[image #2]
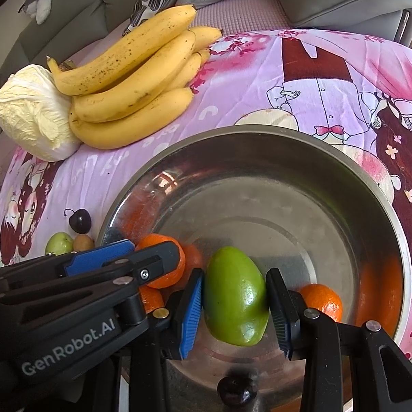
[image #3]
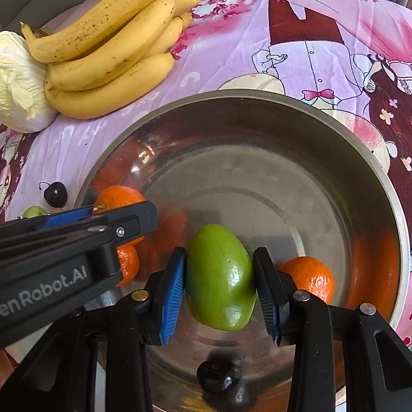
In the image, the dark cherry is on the left.
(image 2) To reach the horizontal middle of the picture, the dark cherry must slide right.
